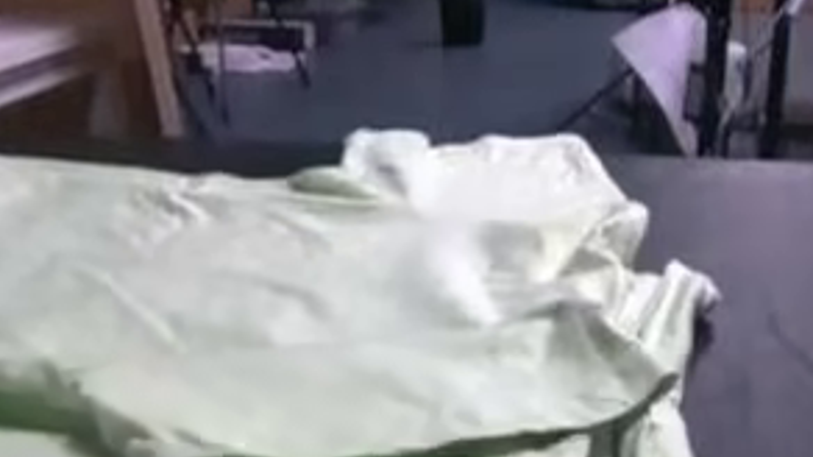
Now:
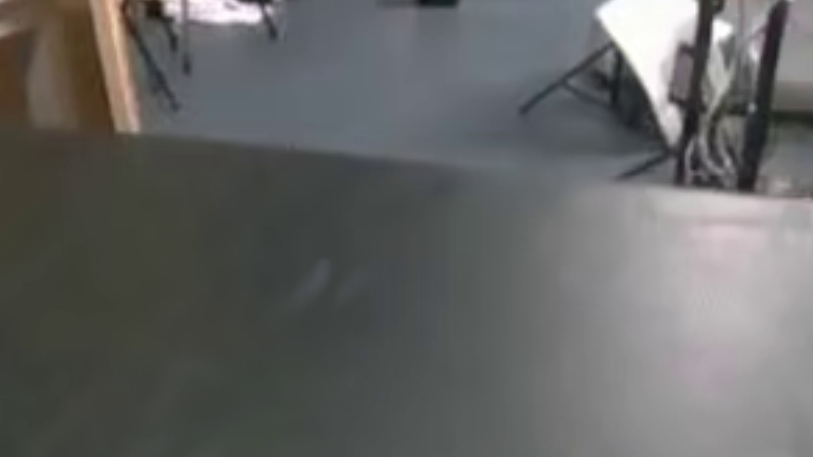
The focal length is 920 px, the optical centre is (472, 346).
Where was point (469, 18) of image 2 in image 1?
[494, 55]
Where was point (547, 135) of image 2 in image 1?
hidden
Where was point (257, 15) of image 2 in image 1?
[290, 62]
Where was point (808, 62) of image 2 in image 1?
out of view
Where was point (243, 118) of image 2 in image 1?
hidden
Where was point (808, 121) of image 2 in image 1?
out of view
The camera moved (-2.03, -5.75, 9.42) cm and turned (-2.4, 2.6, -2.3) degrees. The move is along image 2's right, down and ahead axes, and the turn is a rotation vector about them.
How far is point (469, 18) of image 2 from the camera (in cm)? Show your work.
Match in image 1: (494, 55)
Lens distortion: small
With the camera's turn undone = (494, 55) rotated by (2.4, -2.6, 2.3) degrees = (465, 12)
Parallax in y = 12 - 18 = -6 px, too small to triangulate
Estimated depth ≈ 457.8 cm
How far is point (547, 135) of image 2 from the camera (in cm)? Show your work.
Match in image 1: hidden, so can't triangulate
Estimated depth ≈ 307.0 cm
